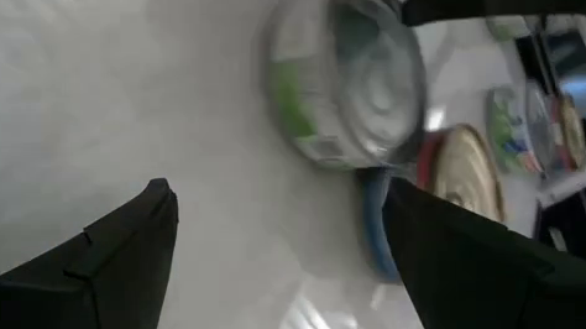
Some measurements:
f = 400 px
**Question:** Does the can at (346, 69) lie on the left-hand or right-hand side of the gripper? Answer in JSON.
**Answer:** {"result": "right"}

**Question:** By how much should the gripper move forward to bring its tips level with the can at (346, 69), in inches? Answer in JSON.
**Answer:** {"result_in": 2}

